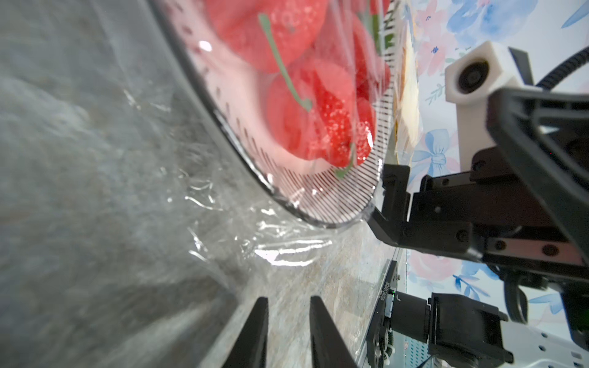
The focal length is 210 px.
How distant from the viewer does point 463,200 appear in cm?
14.6

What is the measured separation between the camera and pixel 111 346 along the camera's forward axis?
6.0 centimetres

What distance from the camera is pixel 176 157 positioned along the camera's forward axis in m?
0.072

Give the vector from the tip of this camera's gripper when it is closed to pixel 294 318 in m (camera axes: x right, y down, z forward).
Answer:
(0.002, 0.032, 0.043)

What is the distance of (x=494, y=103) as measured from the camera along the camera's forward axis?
0.069 meters

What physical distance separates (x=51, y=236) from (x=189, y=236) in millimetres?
34

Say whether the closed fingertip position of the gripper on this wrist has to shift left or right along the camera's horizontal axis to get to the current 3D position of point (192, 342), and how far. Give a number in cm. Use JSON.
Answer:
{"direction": "left", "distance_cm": 3.8}

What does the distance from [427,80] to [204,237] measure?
24.36 inches

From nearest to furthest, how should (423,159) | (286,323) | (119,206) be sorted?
(119,206) → (286,323) → (423,159)

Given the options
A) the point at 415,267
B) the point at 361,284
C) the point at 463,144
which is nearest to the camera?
the point at 463,144

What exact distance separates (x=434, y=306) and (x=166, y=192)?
1.382 feet

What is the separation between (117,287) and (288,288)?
9.3cm

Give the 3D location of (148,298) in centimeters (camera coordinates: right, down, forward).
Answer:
(-4.6, 3.4, 6.7)

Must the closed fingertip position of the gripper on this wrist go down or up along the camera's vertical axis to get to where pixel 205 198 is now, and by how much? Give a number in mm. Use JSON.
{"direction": "up", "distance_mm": 46}

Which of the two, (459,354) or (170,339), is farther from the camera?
(459,354)

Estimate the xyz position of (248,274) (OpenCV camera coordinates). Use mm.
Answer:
(-21, 41, 102)

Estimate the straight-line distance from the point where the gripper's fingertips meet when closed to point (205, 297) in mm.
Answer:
37

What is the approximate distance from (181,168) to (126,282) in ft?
0.121

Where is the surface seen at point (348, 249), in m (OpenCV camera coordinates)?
(0.062, 0.062, 0.219)

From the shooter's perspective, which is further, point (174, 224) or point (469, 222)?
point (469, 222)

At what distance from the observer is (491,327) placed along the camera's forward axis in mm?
285

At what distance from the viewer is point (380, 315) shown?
0.323 metres

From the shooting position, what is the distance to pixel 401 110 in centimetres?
20.8

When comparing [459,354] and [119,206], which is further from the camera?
[459,354]

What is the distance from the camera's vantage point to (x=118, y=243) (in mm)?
60

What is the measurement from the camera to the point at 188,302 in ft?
0.257
